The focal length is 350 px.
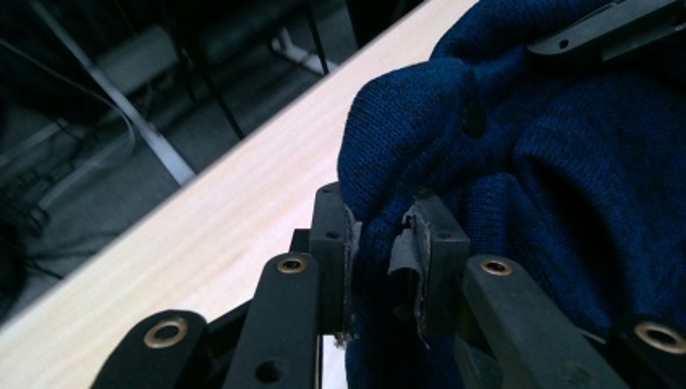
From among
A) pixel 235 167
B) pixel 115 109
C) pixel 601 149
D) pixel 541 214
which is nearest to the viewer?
pixel 541 214

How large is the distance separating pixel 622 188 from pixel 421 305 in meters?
0.08

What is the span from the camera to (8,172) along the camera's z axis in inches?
65.22

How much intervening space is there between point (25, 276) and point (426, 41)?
1563 millimetres

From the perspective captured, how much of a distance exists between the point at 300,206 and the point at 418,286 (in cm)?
23.6

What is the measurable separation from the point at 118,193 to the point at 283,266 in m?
1.64

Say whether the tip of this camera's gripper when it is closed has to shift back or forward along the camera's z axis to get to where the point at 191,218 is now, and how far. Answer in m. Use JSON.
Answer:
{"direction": "forward", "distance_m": 0.220}

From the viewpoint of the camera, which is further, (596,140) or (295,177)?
(295,177)

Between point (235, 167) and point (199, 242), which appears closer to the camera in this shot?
point (199, 242)

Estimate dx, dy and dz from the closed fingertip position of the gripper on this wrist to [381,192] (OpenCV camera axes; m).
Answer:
(-0.001, -0.008, -0.030)

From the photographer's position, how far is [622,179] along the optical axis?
11.6cm

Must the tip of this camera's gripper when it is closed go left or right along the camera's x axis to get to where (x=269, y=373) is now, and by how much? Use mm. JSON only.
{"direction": "left", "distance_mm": 20}

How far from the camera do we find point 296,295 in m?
0.06

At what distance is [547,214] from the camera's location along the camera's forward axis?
95mm

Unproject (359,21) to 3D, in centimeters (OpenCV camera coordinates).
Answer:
(5.7, -58.9, 119.5)

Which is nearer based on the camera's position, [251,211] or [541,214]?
[541,214]

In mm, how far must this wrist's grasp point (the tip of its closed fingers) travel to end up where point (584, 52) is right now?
88

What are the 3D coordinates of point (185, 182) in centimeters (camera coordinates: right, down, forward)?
(-61.4, -4.8, 136.3)

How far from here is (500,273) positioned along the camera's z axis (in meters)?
0.07

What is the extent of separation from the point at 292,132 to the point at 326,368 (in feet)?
0.78

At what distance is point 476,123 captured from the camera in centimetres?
10.0

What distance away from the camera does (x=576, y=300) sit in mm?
92

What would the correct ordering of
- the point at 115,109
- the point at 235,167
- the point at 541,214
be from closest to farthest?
the point at 541,214 < the point at 235,167 < the point at 115,109

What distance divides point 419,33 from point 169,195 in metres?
1.23

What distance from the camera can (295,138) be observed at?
0.37 metres

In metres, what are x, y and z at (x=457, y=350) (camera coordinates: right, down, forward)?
(0.024, 0.033, 0.074)

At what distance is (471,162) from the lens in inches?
3.81
